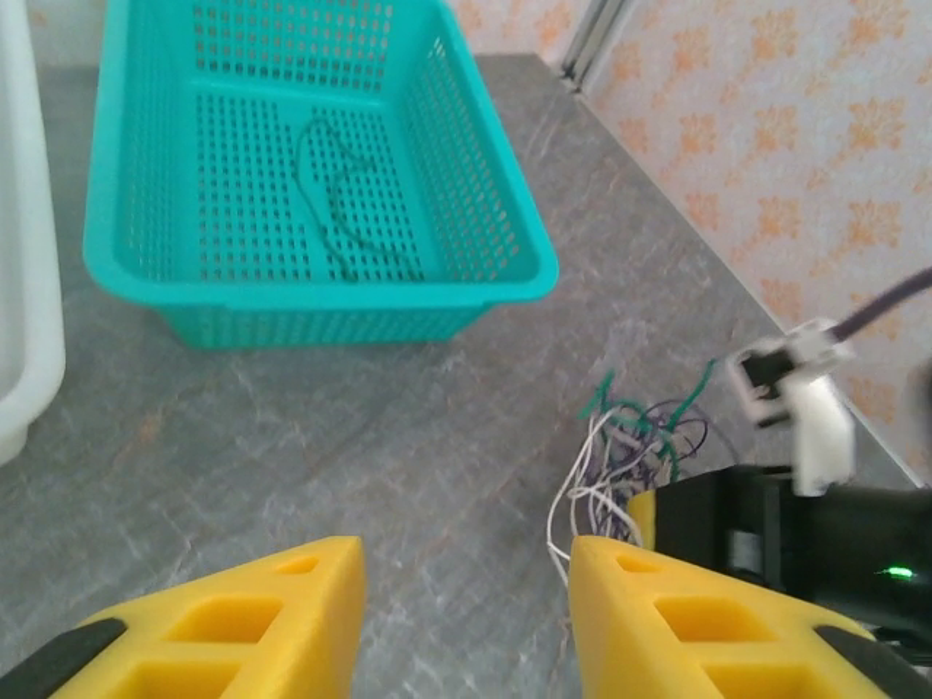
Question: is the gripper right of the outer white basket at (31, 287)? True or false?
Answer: true

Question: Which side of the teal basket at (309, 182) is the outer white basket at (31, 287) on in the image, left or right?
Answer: left

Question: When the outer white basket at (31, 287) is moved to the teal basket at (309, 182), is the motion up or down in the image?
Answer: up

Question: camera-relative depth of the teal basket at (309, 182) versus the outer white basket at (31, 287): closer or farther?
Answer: farther

